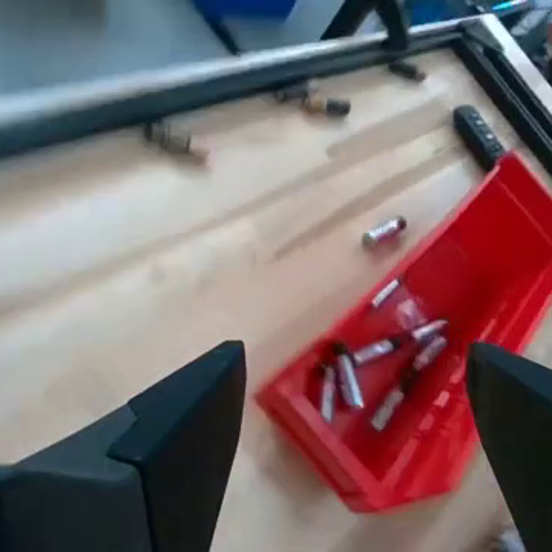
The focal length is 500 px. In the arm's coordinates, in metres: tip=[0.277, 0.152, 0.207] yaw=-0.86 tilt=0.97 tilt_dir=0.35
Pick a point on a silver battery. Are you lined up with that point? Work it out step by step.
Silver battery: at (434, 347)
Going straight down, the gripper lands at: (161, 490)
Error right in the image: about 0.198 m
Error up in the image: about 0.118 m
Image right, in the arm's axes = (cos(yaw), sin(yaw)) = (cos(-0.86), sin(-0.86)) = (0.652, -0.758)
Image up, in the arm's axes = (-sin(yaw), cos(yaw)) = (0.758, 0.652)
Move = error right * image right + error up * image up = 0.198 * (0.652, -0.758) + 0.118 * (0.758, 0.652) = (0.219, -0.073) m
Target = tip + move = (0.277, 0.152) + (0.219, -0.073) = (0.496, 0.079) m
Length of the move = sqrt(0.219^2 + (-0.073)^2) = 0.231 m
Lined up (within 0.02 m)? 0.231 >= 0.02, so no
